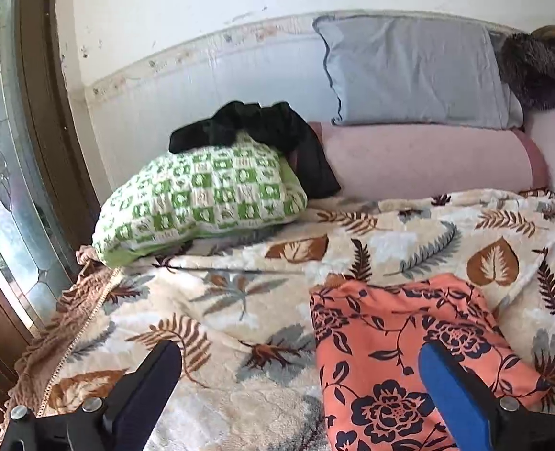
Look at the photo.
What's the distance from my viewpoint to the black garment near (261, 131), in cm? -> 72.4cm
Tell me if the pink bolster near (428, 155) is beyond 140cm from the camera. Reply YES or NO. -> NO
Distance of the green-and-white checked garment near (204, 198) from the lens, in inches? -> 23.5in
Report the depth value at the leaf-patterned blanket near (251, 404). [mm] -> 291mm
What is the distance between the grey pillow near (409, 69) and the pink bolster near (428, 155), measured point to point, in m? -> 0.276m
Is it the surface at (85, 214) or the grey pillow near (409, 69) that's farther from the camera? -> the surface at (85, 214)
